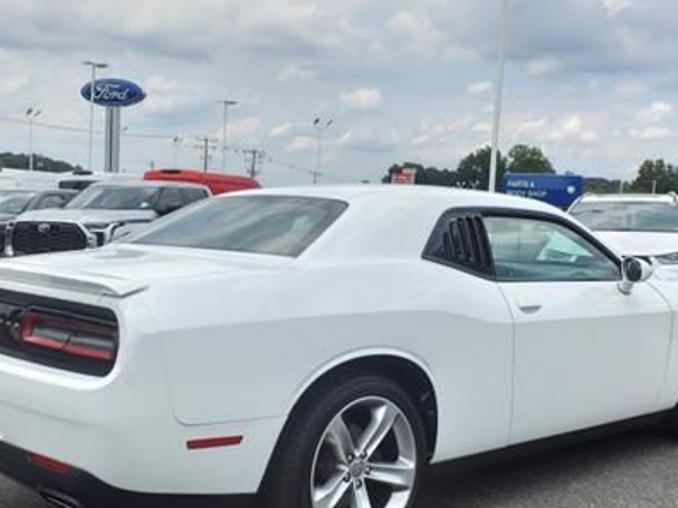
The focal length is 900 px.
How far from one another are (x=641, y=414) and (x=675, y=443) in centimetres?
68

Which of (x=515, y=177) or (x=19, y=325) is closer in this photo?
(x=19, y=325)

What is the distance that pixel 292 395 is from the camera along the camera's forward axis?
317 centimetres

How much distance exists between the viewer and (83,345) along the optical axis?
3058 mm

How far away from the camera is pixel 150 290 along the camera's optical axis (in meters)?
3.02

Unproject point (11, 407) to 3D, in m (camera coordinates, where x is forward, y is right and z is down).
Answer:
(3.20, -1.16, 0.54)

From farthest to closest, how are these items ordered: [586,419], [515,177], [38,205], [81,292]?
[515,177] → [38,205] → [586,419] → [81,292]

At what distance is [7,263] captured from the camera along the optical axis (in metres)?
3.63

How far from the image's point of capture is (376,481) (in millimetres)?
3531

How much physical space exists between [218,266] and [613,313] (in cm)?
212

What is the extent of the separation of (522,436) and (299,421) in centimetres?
128

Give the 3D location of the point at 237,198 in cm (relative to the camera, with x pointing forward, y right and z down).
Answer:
(456, -51, -28)

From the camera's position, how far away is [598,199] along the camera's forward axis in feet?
42.4

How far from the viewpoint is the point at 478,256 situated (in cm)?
402

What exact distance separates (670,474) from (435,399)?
174cm

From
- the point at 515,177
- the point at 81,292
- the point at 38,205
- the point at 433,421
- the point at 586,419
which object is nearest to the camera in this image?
the point at 81,292

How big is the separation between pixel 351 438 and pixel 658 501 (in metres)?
1.70

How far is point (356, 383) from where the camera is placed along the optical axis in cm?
333

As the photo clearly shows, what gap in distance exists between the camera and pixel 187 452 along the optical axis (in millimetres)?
2959

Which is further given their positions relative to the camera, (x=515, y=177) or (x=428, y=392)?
(x=515, y=177)

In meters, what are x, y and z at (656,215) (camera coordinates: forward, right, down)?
(11.98, 4.26, -0.52)

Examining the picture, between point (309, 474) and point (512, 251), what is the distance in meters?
1.62

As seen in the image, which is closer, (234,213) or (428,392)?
(428,392)
